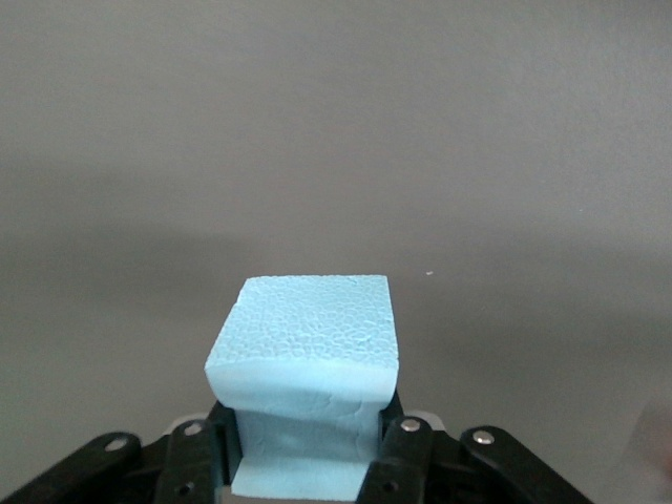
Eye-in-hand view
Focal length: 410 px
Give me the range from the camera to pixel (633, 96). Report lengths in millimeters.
about 321 mm
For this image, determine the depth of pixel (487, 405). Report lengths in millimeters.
about 408 mm
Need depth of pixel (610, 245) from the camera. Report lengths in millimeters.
about 358 mm
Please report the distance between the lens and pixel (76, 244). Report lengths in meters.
about 0.358 m
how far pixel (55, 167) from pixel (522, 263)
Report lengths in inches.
about 16.2 in
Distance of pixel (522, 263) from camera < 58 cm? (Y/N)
Y
